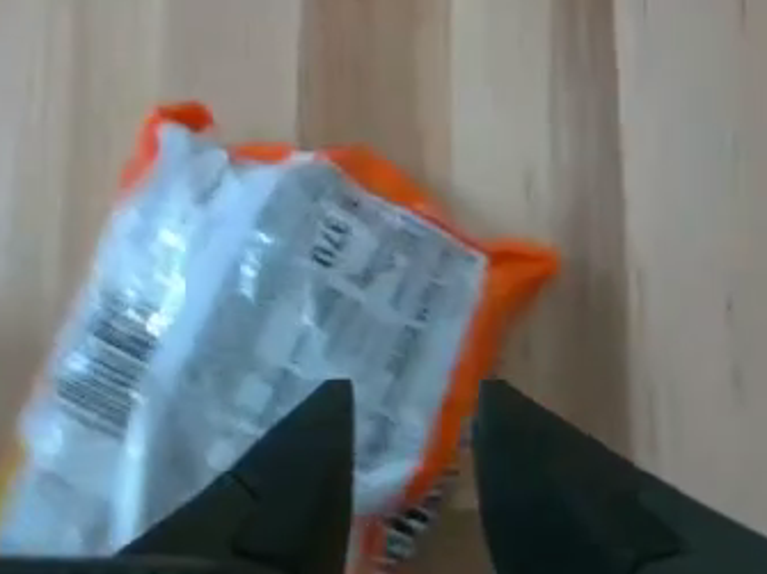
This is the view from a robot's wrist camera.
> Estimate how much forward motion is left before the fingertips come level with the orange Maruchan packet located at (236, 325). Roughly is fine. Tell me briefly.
5 centimeters forward.
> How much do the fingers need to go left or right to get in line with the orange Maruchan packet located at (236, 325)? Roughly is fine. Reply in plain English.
4 centimeters to the left to line up with the orange Maruchan packet located at (236, 325).
